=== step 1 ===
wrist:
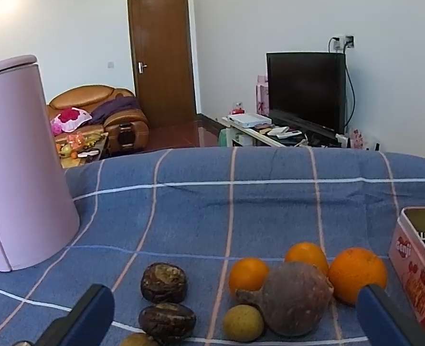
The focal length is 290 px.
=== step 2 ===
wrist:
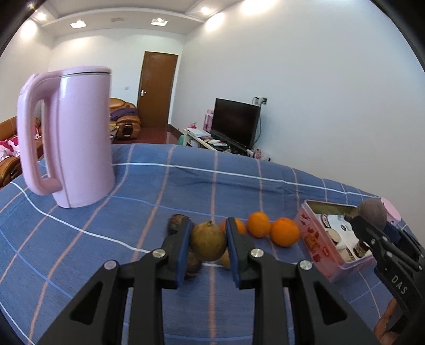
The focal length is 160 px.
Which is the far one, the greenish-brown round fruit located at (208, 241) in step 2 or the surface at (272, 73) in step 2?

surface at (272, 73) in step 2

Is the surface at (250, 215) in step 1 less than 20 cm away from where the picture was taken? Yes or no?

No

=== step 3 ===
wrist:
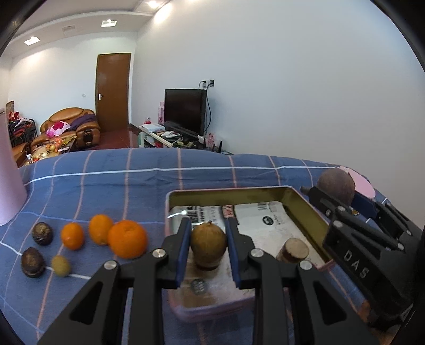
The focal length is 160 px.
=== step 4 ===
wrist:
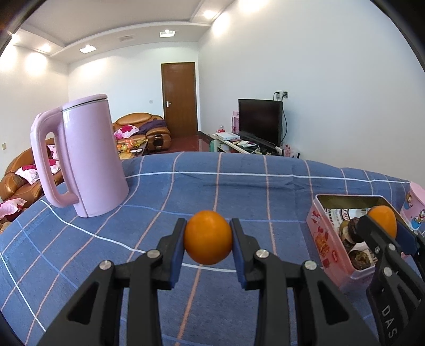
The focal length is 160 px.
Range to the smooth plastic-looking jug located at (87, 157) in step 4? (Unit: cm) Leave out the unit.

21.7

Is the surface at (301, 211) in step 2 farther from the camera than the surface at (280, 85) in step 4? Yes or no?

No

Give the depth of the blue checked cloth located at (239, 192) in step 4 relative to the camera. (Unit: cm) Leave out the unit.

28.2

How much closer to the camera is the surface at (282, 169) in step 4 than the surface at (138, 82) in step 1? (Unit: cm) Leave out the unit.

370.8

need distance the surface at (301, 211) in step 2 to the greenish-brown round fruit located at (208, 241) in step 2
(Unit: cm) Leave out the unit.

22.5

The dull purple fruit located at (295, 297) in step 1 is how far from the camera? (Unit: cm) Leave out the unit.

15.7

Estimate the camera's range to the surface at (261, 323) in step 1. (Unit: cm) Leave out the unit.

16.8

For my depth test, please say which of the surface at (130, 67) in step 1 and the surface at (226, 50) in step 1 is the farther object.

surface at (130, 67) in step 1

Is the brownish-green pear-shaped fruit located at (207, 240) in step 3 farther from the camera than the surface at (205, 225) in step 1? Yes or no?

No

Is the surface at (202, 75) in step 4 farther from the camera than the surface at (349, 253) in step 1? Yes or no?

Yes

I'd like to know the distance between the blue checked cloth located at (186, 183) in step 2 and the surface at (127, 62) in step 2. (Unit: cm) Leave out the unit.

422.0

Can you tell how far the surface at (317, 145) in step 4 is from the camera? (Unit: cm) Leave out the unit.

110.9

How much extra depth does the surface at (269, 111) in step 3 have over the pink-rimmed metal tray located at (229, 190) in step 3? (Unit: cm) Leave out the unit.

81.8

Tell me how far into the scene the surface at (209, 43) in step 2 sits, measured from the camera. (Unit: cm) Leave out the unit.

216.6

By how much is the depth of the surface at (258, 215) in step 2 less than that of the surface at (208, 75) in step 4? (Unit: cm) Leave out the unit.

278.9

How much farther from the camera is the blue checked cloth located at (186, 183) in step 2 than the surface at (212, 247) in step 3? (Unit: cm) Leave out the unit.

19.3

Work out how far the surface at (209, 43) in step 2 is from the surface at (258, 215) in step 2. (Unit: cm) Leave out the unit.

322.0

